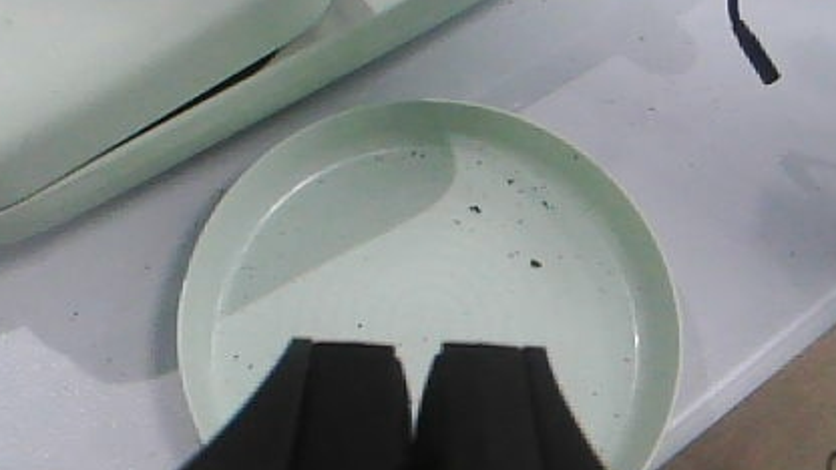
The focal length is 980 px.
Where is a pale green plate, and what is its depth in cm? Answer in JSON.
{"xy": [410, 225], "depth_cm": 39.6}
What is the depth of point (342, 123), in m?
0.40
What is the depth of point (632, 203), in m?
0.39
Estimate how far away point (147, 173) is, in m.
0.37
